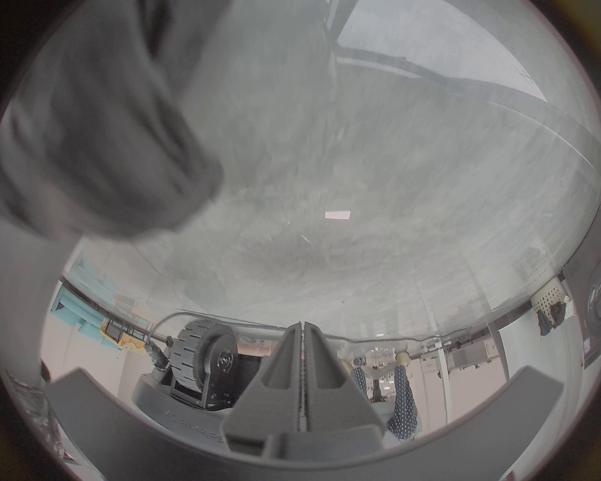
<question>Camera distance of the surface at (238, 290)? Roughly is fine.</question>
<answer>7 inches.</answer>
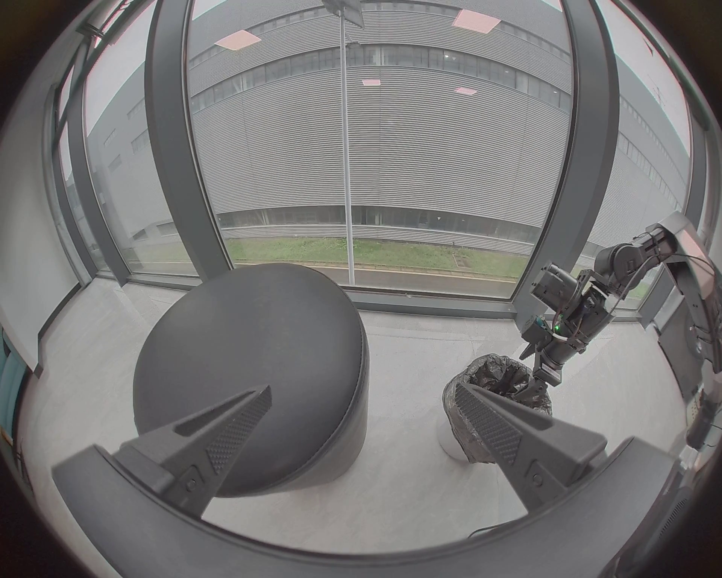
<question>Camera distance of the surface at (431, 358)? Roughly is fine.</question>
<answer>25 inches.</answer>
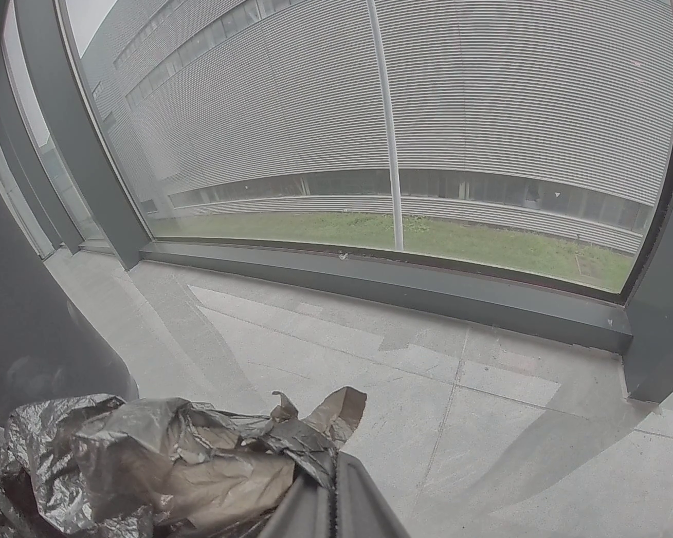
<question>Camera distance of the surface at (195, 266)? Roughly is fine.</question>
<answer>28 inches.</answer>
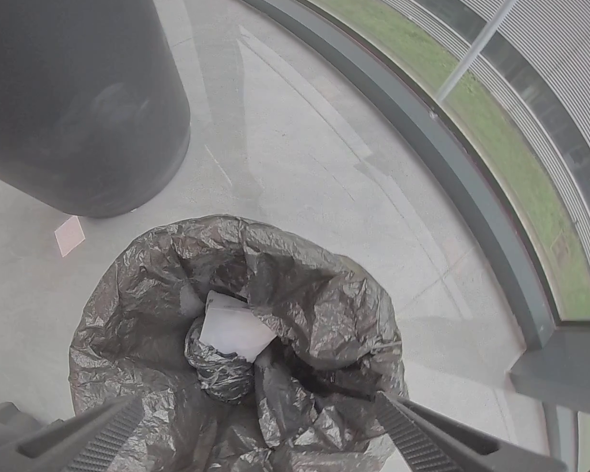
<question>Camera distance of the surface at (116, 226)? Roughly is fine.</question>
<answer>15 inches.</answer>
